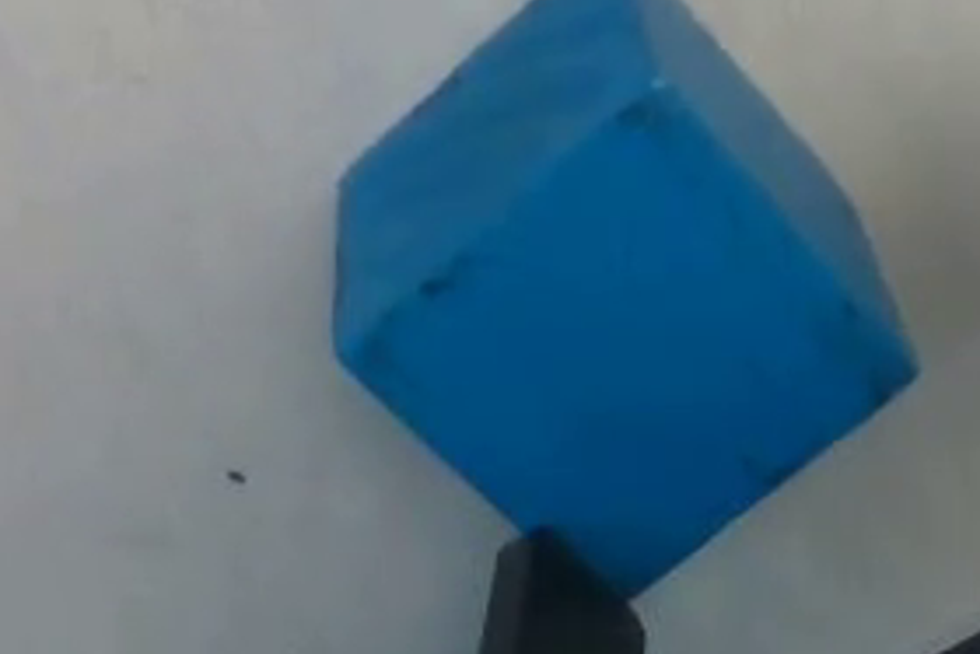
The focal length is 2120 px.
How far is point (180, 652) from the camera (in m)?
0.318
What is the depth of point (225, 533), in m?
0.307
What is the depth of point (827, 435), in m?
0.251
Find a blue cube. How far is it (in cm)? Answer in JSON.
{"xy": [617, 264], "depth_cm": 23.5}
